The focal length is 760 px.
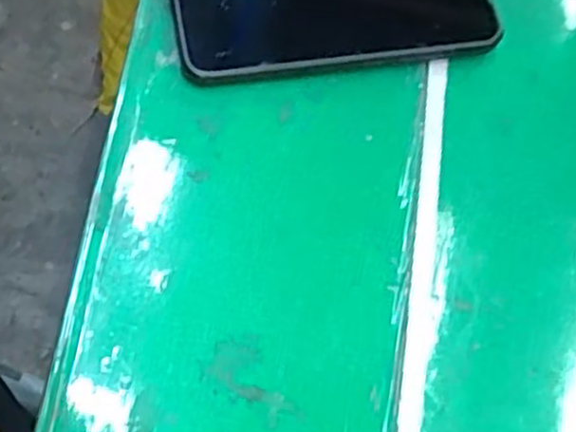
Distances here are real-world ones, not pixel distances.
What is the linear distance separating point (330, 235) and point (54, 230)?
0.74 metres

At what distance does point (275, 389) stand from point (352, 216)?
0.297ft

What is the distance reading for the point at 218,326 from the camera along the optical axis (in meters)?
0.34

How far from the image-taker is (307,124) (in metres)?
0.38

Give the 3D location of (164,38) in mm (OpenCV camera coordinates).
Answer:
(-63, -90, 379)

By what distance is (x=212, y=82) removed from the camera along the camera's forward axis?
0.38m

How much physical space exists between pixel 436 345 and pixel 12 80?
93.8cm

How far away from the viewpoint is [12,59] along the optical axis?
112.6 cm

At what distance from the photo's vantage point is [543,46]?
42.6cm

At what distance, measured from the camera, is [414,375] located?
0.35 m

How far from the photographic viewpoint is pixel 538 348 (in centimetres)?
36.5

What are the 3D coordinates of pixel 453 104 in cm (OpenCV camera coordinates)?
(8.1, -5.6, 40.0)

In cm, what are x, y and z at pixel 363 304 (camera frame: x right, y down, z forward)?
(3.3, 4.0, 35.5)

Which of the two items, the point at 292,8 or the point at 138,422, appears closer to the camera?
the point at 138,422

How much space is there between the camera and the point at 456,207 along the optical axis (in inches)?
15.11

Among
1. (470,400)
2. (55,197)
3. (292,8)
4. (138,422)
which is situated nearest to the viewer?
(138,422)

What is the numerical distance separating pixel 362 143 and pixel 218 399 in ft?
0.47

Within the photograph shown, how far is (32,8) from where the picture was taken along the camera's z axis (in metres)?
1.14

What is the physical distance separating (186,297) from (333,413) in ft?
0.27

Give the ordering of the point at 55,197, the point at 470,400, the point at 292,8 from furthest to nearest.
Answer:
the point at 55,197 → the point at 292,8 → the point at 470,400

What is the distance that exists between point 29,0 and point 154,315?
0.95 metres

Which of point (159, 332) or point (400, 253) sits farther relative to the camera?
point (400, 253)

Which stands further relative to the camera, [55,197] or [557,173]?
[55,197]
